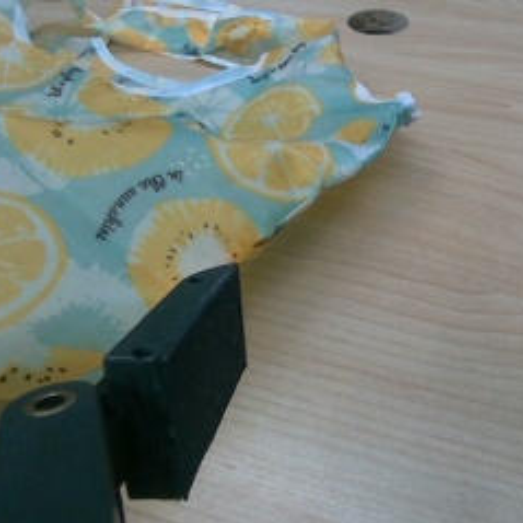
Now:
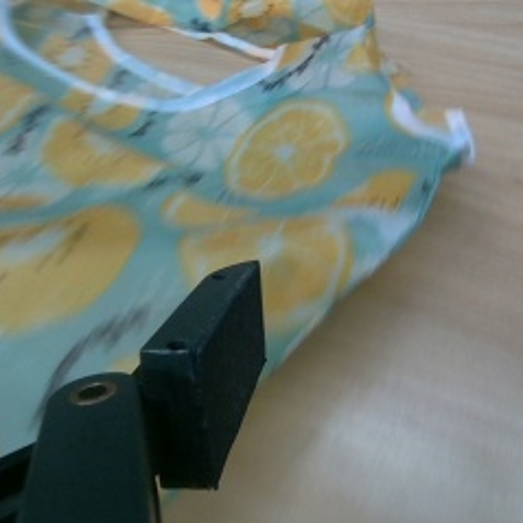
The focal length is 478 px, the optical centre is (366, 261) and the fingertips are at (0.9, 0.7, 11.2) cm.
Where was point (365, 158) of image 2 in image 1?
[337, 116]
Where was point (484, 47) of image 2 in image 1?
[423, 68]
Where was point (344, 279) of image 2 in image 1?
[327, 177]
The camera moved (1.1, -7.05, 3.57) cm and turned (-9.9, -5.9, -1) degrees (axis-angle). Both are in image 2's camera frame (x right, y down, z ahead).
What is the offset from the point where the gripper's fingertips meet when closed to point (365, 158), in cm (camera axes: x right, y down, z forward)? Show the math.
In image 1: (337, 116)
Lens distortion: small
Corrected for the turn = (337, 116) rotated by (9.9, 5.9, 1) degrees = (390, 20)
Disparity in y = 20 - 158 = -138 px
Pixels from centre = 20 - 261 = -241 px
Depth = (focal length * move down - pixels from centre * move ahead) / disparity = (478 * (-7.05) - (-241) * 3.57) / (-138) = (-3369.9 - (-860.37)) / (-138) = -2509.53 / (-138) = 18.2 cm
Right of the camera = (x - centre x) * depth / focal length = (365 - 366) * 18.2 / 478 = 0.0 cm
Down from the camera = (y - centre y) * depth / focal length = (158 - 261) * 18.2 / 478 = -3.9 cm
From the fingertips = (right, down, depth) - fingertips = (0.0, -3.9, 18.2) - (0.9, 0.7, 11.2) = (-0.9, -4.6, 7.0) cm
Between the fingers? no
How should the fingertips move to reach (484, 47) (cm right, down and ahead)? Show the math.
In image 1: (423, 68)
Lens distortion: small
Corrected for the turn = (423, 68) rotated by (9.9, 5.9, 1) degrees = (486, -40)
Disparity in y = -40 - 47 = -87 px
Pixels from centre = -40 - 261 = -301 px
Depth = (focal length * move down - pixels from centre * move ahead) / disparity = (478 * (-7.05) - (-301) * 3.57) / (-87) = (-3369.9 - (-1074.57)) / (-87) = -2295.33 / (-87) = 26.4 cm
Right of the camera: about 6.6 cm
Down from the camera: about -12.0 cm
From the fingertips = (right, down, depth) - fingertips = (6.6, -12.0, 26.4) - (0.9, 0.7, 11.2) = (5.7, -12.7, 15.2) cm
Between the fingers? no
